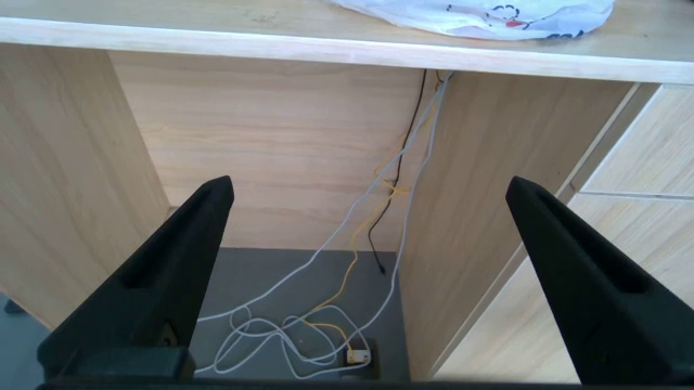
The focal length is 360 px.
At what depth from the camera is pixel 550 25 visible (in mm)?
246

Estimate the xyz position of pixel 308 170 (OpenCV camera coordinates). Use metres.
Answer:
(-0.117, -0.094, 1.035)

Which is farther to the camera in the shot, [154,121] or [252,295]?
[252,295]

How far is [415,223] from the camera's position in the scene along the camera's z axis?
3.494 feet

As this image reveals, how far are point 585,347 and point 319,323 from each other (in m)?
1.113

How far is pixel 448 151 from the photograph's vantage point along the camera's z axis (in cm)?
81.5

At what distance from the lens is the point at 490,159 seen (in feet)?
2.024

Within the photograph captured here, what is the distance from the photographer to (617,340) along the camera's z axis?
0.263 ft

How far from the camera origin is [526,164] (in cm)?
51.3

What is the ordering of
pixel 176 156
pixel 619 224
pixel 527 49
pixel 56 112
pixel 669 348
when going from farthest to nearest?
1. pixel 176 156
2. pixel 56 112
3. pixel 619 224
4. pixel 527 49
5. pixel 669 348

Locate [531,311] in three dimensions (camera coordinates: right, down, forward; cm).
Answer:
(31.4, 18.6, 62.5)

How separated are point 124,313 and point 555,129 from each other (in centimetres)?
50.0

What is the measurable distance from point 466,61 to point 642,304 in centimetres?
18.4

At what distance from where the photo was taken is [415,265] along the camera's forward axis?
1.051 metres

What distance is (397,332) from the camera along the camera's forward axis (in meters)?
1.144

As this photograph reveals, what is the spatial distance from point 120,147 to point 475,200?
2.621 ft

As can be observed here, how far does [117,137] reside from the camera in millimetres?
832

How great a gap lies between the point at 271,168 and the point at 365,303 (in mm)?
534

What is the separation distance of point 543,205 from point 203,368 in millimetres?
1161

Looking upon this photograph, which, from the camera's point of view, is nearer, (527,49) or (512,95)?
(527,49)

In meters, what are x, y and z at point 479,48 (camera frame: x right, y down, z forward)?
(0.081, -0.097, 0.225)

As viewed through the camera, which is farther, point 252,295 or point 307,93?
point 252,295

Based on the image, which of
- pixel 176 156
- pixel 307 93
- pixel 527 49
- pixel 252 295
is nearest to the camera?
pixel 527 49
